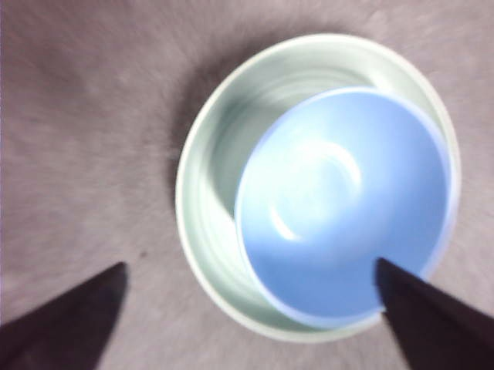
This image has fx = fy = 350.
**Which way does the blue bowl near 345,185 travel if it's shoved inward, toward the photo's middle, right or left?**
Left.

**Does moving the blue bowl near 345,185 to the image centre require decreasing its x-coordinate?**
Yes.

